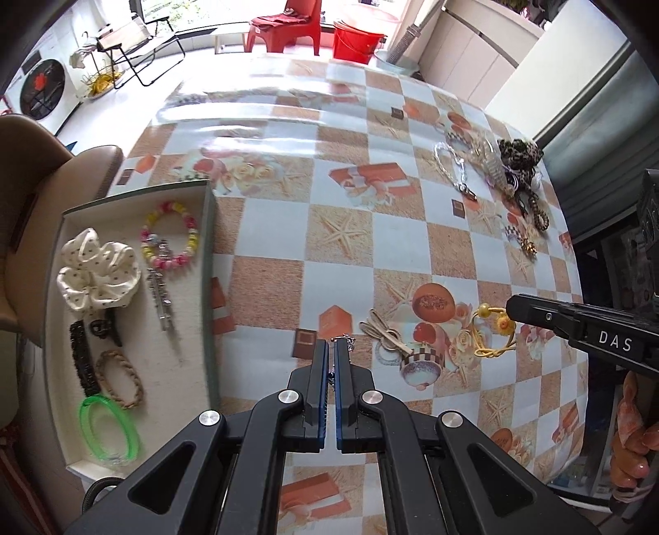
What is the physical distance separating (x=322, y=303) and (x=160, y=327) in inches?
6.13

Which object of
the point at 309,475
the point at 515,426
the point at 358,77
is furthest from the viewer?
the point at 358,77

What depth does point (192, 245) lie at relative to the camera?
0.214m

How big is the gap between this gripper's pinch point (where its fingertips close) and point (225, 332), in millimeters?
122

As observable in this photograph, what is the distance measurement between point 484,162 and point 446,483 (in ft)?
1.550

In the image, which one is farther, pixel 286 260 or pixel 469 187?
pixel 469 187

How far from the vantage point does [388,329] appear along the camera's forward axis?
25.6 cm

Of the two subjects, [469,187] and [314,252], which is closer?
[314,252]

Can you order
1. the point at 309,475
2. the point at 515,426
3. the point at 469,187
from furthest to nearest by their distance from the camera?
the point at 469,187 > the point at 515,426 > the point at 309,475

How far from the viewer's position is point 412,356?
25.2 centimetres

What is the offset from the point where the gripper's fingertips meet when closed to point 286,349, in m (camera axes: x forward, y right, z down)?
(0.090, -0.041, 0.026)

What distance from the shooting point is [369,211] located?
29.8 centimetres

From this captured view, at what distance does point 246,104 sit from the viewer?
1.000 feet

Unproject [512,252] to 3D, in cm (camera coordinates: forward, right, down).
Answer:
(31.6, 27.4, -4.4)

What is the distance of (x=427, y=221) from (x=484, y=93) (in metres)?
0.684

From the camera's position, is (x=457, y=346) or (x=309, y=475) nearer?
(x=309, y=475)

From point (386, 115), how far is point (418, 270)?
0.291 m

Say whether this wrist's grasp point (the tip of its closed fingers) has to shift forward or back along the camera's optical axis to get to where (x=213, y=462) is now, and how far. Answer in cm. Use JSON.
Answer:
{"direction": "back", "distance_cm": 8.0}

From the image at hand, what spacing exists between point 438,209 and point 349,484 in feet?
1.139

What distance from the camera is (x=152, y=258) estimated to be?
19.8 centimetres

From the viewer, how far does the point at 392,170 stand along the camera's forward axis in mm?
329

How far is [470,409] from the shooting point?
242mm

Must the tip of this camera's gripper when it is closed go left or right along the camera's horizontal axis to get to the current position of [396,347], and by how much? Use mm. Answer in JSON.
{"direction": "right", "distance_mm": 66}

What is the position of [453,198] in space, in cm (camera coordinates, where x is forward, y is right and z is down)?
(32.7, 17.6, -12.0)

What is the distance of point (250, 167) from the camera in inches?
10.72

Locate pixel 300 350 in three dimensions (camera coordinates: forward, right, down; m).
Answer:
(0.224, -0.029, 0.062)

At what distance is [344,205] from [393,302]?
0.127 meters
